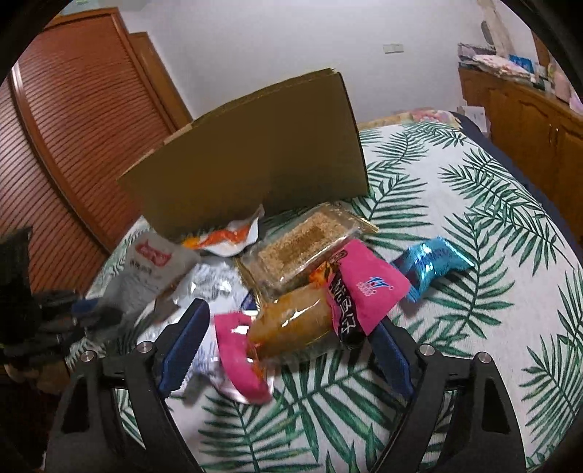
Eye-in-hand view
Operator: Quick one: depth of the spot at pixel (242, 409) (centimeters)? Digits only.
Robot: 10.9
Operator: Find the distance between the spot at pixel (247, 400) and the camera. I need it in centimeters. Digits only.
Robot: 10.7
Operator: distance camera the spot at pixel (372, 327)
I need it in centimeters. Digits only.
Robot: 9.3
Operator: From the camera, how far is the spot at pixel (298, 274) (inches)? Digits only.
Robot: 6.0
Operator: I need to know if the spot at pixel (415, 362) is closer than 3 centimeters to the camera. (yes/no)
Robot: No.
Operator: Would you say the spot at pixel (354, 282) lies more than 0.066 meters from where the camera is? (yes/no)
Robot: Yes.
